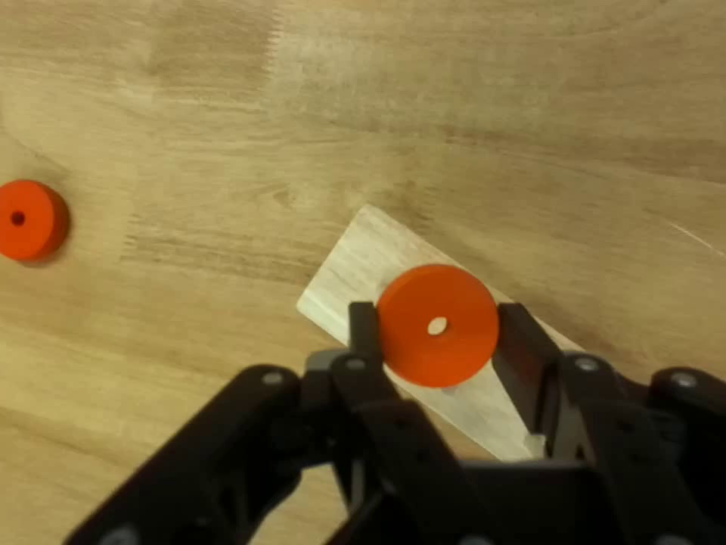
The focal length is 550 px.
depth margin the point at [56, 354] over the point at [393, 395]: 138 mm
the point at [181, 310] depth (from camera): 247 mm
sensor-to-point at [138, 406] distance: 247 mm
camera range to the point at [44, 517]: 249 mm
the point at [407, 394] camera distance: 224 mm
